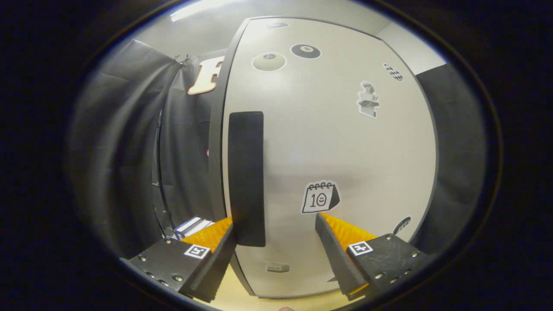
| width across the dark vertical handle located at column 244, row 121 (centimetres) | 3 |
| depth reading for the dark vertical handle located at column 244, row 121 (centimetres) | 10 |
